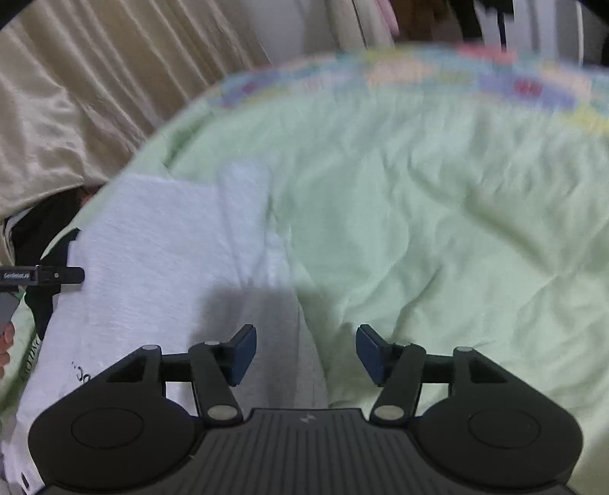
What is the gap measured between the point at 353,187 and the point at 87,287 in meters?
0.300

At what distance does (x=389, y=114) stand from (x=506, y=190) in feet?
0.463

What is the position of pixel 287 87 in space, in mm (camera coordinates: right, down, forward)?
(-38, -333, 454)

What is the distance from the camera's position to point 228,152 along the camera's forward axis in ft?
0.942

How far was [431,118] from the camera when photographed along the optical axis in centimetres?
22.0

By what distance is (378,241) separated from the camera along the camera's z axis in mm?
195

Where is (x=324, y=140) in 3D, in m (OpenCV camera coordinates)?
(0.017, -0.124, 0.262)

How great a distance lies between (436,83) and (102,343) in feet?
1.621

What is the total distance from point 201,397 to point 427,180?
207mm

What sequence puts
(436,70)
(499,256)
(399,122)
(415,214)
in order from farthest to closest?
(436,70) → (399,122) → (415,214) → (499,256)

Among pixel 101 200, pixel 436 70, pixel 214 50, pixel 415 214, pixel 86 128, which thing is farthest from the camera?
pixel 214 50

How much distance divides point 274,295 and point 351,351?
68 millimetres

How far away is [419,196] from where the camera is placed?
0.646ft

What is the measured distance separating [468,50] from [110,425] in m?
0.642

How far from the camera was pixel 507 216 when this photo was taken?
0.542 feet

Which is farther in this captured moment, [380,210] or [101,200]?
[101,200]

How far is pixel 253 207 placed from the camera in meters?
0.263

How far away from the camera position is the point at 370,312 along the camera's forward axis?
0.174 m

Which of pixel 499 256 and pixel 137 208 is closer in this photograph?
pixel 499 256

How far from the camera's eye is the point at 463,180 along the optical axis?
0.188 metres

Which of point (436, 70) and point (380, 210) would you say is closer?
point (380, 210)

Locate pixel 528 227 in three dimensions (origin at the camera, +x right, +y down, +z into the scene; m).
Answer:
(0.155, -0.027, 0.154)

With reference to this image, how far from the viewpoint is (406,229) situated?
0.191 m
